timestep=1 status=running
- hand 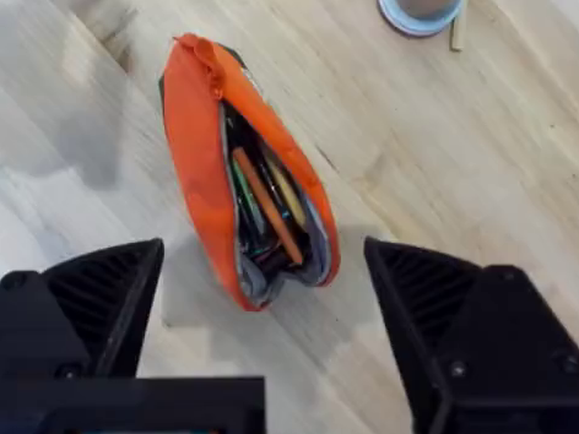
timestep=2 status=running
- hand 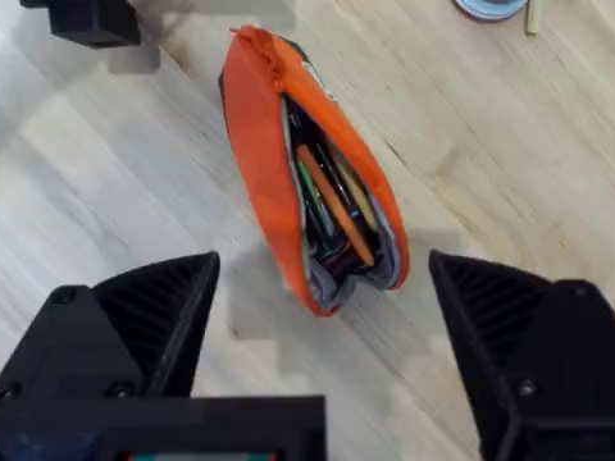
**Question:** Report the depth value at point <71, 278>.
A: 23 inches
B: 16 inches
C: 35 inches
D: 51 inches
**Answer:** B

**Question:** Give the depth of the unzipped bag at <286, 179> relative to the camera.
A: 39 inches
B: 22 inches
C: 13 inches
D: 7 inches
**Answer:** C

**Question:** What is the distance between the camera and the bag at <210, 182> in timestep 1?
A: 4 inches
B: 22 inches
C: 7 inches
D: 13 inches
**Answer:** D

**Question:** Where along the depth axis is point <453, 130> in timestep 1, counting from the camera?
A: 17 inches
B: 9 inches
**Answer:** A

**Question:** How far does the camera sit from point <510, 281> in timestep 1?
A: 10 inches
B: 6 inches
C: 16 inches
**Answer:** B

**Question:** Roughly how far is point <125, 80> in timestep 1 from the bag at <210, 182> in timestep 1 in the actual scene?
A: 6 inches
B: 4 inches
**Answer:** A

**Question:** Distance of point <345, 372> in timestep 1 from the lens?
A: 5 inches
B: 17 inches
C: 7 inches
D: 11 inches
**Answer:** B

